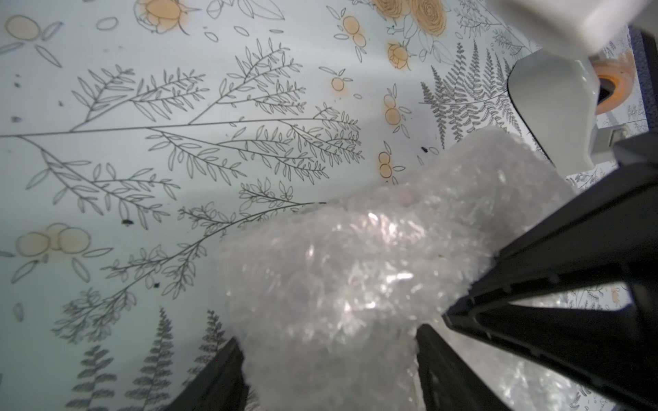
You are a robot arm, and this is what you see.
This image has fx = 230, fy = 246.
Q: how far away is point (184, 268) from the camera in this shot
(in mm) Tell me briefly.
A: The distance between the lens and point (184, 268) is 99 millimeters.
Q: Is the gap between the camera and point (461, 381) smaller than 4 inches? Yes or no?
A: Yes
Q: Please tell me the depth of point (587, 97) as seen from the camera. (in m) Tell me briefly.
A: In camera coordinates, point (587, 97) has a depth of 0.187 meters.
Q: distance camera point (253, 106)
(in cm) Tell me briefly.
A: Point (253, 106) is at a depth of 11.8 centimeters.
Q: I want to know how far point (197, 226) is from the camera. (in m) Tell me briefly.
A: Point (197, 226) is at a depth of 0.103 meters.
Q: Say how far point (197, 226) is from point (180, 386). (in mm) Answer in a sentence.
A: The direct distance between point (197, 226) and point (180, 386) works out to 61 millimeters.
